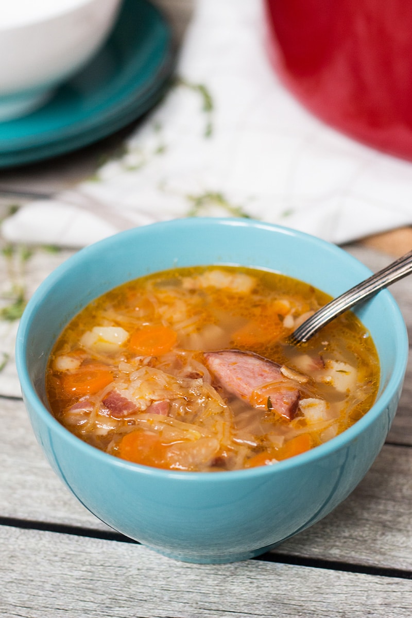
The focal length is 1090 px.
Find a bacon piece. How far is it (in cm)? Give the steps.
Location: (254, 379)
Edges: (206, 352), (297, 404)
Apparent size = √((297 − 206)² + (404 − 352)²) = 105 px
Physical size ≈ 3.8 cm
Depth = focal length × physical size ÷ apparent size = 1090 × 3.8 ÷ 105 = 39.4 cm
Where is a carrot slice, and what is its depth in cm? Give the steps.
Location: (86, 379)
Edges: (61, 386), (111, 373)
Apparent size = √((111 − 61)² + (386 − 373)²) = 52 px
Physical size ≈ 1.9 cm
Depth = focal length × physical size ÷ apparent size = 1090 × 1.9 ÷ 52 = 39.8 cm
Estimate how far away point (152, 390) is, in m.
0.391
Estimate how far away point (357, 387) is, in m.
0.395
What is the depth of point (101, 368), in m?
0.407
